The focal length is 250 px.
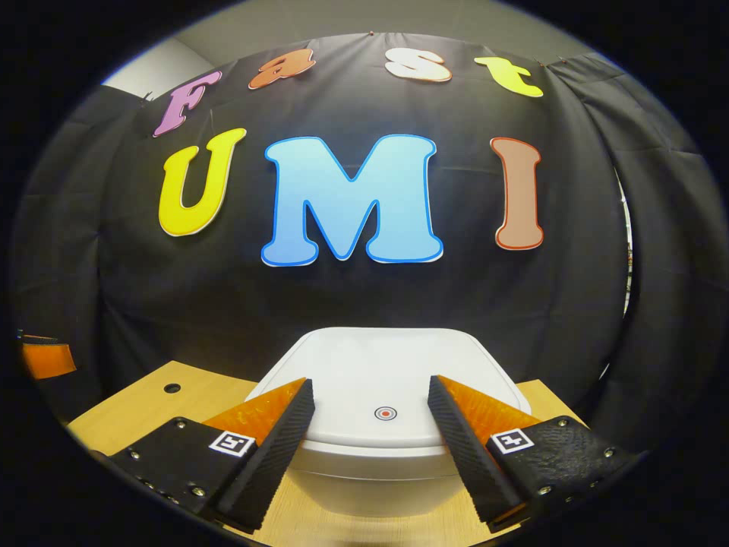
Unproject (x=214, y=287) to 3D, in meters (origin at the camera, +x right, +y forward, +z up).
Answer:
(-0.335, 0.466, -0.033)

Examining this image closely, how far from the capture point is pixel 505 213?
0.419 metres

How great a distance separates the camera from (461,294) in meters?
0.449

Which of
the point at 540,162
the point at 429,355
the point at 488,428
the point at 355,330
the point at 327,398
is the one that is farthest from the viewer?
the point at 540,162

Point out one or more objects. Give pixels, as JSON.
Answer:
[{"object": "garbage bin", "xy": [375, 479]}]

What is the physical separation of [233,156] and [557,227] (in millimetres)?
759

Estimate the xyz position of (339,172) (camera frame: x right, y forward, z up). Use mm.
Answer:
(-47, 405, 209)

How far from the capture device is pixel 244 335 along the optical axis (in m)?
0.486

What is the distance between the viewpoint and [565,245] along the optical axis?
422 mm

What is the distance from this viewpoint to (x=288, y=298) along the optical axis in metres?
0.459

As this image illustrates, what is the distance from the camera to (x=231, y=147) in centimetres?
42.7

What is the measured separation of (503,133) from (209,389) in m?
0.988

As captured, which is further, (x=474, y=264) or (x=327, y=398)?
(x=474, y=264)

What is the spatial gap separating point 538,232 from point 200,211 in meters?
0.752

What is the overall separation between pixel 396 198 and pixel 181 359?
29.87 inches

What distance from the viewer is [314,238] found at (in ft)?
1.393

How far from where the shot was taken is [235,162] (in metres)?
0.428

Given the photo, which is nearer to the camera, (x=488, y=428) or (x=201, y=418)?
(x=488, y=428)
